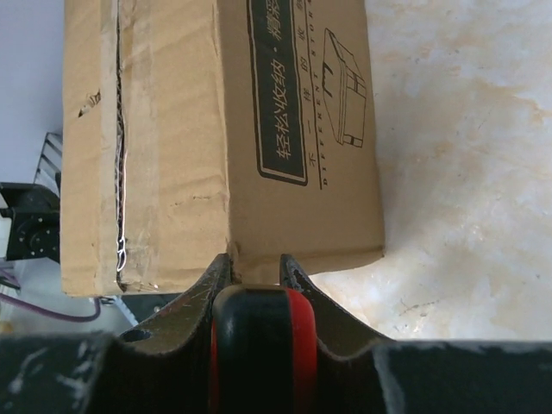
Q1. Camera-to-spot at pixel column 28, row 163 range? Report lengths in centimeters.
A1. 67.9 centimetres

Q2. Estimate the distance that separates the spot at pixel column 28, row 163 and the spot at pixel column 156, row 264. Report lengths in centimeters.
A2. 65.4 centimetres

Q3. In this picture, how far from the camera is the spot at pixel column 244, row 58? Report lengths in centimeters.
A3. 17.3 centimetres

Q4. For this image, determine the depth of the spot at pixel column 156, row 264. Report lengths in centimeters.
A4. 17.5 centimetres

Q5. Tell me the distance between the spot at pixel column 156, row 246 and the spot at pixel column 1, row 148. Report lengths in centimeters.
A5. 63.7 centimetres

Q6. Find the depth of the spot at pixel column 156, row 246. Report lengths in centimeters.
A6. 17.6 centimetres

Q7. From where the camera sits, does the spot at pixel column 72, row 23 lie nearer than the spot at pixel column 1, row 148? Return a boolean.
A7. true

